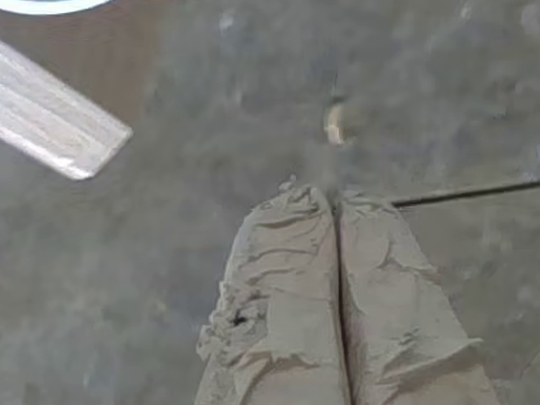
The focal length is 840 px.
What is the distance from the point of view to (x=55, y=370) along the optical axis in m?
0.334

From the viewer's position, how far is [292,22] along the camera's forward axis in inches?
13.33

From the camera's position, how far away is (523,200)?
0.250m

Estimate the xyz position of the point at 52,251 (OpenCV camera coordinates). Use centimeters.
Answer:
(-9.6, 2.2, 36.6)

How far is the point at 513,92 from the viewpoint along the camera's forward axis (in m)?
0.268

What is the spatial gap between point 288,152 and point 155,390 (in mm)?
100

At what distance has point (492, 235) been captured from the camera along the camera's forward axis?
25.2 centimetres

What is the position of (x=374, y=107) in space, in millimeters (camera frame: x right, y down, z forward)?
(36, -33, 297)

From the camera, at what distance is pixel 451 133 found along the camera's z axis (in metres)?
0.275

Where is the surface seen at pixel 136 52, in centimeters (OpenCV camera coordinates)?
(-3.8, -4.2, 24.1)

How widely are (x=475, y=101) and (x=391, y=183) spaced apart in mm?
38

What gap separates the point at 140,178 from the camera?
35.2 centimetres

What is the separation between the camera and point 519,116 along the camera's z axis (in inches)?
10.34

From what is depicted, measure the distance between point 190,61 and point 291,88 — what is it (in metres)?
0.061

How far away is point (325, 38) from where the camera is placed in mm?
325

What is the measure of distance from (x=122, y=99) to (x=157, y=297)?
0.349 ft
